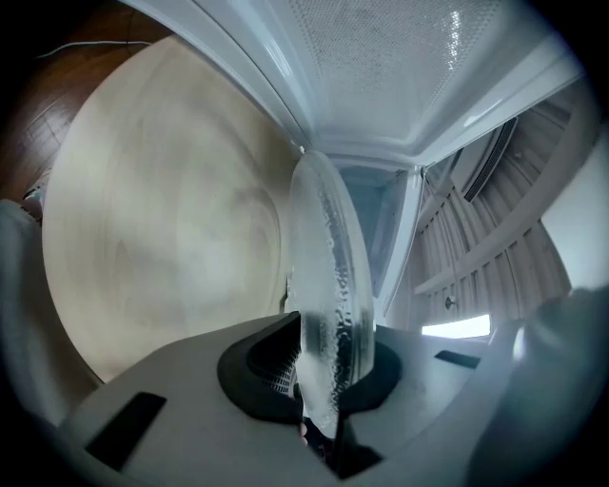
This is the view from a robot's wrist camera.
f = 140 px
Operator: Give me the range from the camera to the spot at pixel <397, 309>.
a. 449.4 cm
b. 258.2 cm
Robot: b
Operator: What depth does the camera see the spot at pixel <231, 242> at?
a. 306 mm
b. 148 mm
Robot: b
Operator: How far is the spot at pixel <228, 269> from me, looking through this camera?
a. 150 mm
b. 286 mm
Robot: a
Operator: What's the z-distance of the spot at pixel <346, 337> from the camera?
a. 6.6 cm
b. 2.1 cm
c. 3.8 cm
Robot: a
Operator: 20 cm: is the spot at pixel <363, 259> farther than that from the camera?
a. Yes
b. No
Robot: b
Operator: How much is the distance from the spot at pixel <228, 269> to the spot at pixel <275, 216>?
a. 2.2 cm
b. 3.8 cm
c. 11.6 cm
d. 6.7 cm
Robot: c
